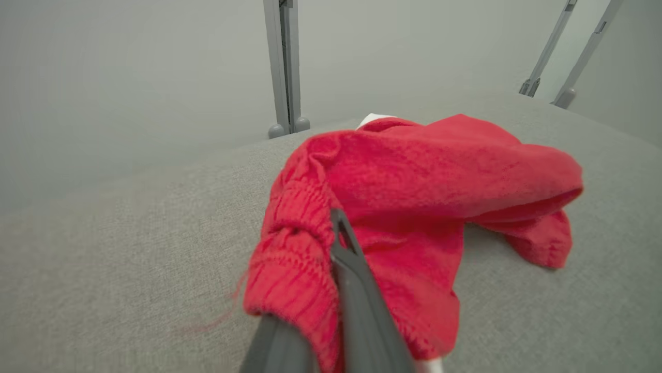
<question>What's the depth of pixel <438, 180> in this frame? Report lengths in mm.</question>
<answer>116 millimetres</answer>
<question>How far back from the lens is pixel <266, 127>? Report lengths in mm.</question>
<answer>596 millimetres</answer>
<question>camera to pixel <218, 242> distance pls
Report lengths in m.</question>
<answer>0.189 metres</answer>
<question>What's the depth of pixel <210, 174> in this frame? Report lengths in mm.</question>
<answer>262 millimetres</answer>
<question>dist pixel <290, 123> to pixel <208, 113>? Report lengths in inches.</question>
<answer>7.6 inches</answer>
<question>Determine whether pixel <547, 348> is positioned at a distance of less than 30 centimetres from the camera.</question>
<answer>yes</answer>
